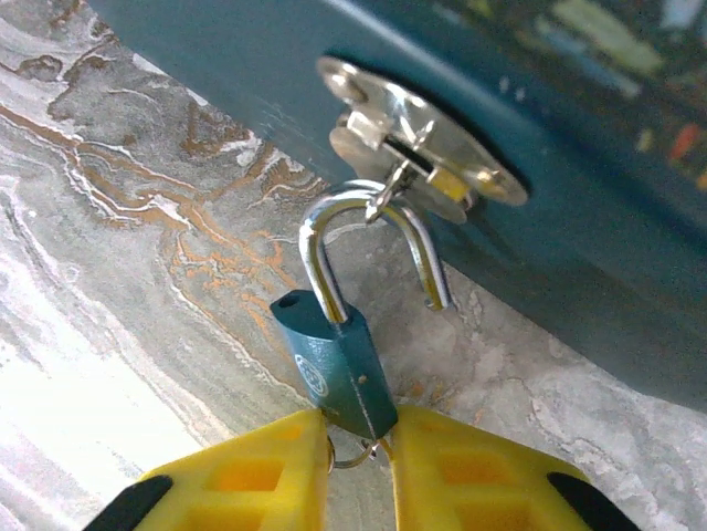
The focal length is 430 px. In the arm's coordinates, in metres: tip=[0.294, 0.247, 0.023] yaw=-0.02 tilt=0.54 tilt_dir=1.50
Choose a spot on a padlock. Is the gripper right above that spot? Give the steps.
Padlock: pixel (325, 331)
Where the gripper would land: (359, 429)
Offset right in the image: about -0.006 m
Offset up in the image: about 0.023 m
Image right, in the arm's axes = (cos(yaw), sin(yaw)) = (cos(-0.02), sin(-0.02)) = (1.000, -0.020)
Image up, in the arm's axes = (-sin(yaw), cos(yaw)) = (0.020, 1.000)
Move = offset right * image right + offset up * image up = -0.006 * (1.000, -0.020) + 0.023 * (0.020, 1.000) = (-0.006, 0.023) m
New position = tip + move = (0.294, 0.247) + (-0.006, 0.023) = (0.288, 0.270) m
Distance to move = sqrt((-0.006)^2 + 0.023^2) = 0.024 m
Lined up (within 0.02 m)? 0.024 >= 0.02, so no
